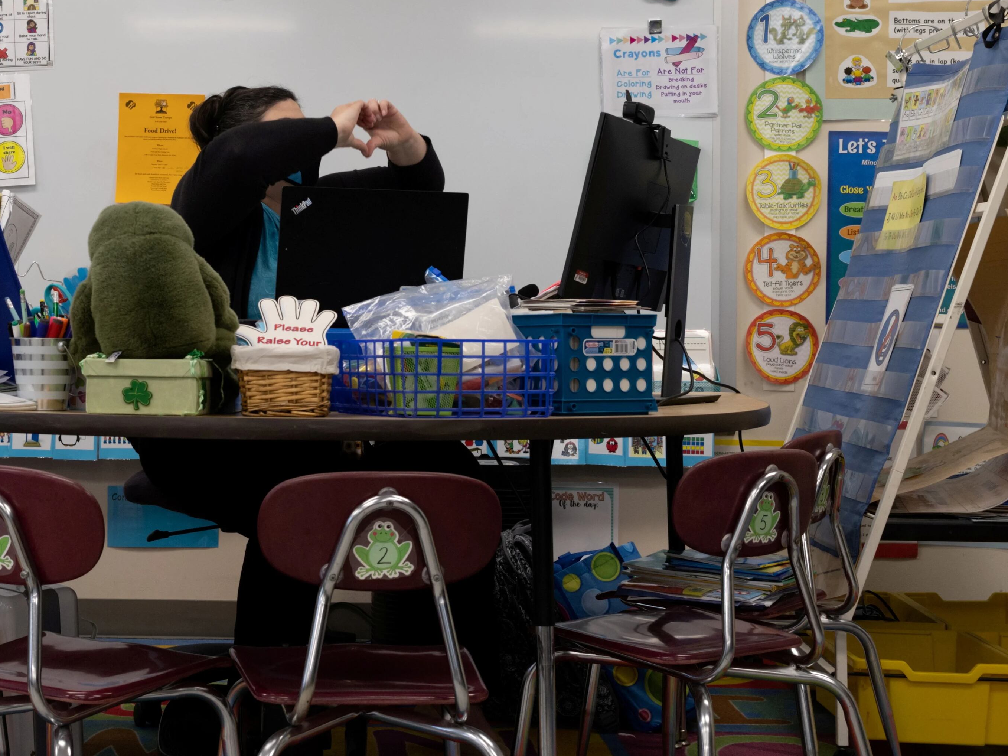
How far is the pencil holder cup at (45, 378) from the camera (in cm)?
174.4
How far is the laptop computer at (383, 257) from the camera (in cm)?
207.0
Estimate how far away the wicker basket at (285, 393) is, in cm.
163.2
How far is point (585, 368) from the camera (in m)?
1.720
